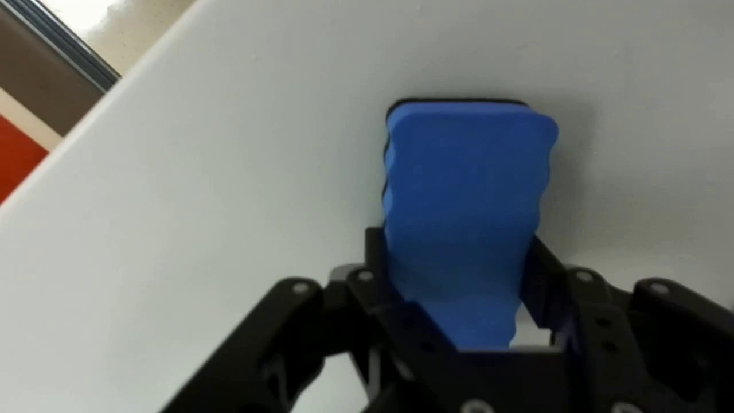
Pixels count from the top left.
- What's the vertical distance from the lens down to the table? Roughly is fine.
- 15 centimeters
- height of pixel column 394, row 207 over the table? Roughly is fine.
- 2 centimeters
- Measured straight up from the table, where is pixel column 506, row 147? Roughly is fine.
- 2 centimeters
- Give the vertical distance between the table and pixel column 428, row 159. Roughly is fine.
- 2 centimeters
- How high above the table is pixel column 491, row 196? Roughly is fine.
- 2 centimeters
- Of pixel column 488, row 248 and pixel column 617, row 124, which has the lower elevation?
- pixel column 617, row 124
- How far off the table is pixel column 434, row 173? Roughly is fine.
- 2 centimeters
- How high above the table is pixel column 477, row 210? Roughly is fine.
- 2 centimeters
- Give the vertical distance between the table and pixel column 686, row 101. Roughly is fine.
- 0 centimeters
